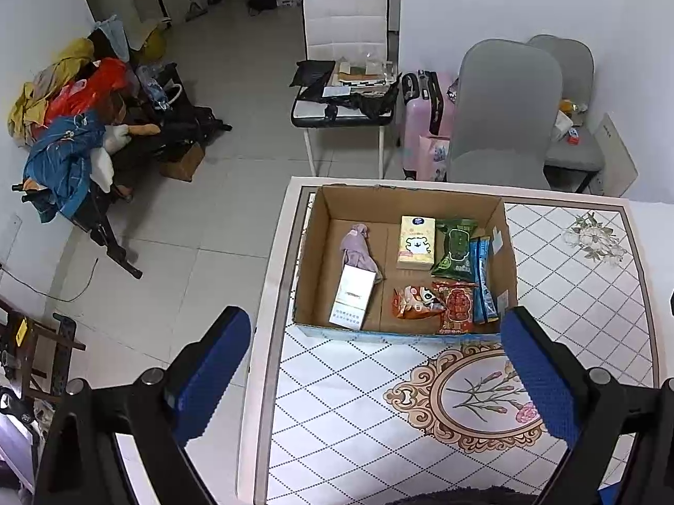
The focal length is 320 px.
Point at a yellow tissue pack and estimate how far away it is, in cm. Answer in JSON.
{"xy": [415, 241], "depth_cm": 56.3}
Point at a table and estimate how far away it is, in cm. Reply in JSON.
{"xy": [579, 305], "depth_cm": 53.3}
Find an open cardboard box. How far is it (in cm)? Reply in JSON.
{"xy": [319, 238], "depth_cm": 57.6}
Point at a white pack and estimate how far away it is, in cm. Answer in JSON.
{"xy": [354, 297], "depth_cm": 51.6}
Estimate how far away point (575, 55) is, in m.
1.087
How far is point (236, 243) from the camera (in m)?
1.426
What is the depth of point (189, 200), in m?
1.571
